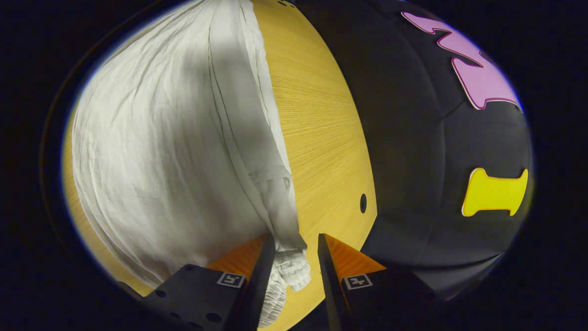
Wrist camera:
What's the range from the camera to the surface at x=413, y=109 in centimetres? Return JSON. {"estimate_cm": 32.5}
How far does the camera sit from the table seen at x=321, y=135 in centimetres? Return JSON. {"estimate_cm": 26.7}
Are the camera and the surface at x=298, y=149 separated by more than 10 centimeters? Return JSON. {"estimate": true}
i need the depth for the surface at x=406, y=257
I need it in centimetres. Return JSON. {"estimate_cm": 40.5}
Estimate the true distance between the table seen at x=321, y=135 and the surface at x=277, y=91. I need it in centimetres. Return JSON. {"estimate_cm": 11.5}
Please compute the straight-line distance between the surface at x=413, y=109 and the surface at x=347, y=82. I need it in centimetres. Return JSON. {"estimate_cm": 23.2}
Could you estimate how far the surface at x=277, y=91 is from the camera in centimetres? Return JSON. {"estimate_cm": 19.6}
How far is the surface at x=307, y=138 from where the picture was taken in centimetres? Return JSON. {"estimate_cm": 23.5}
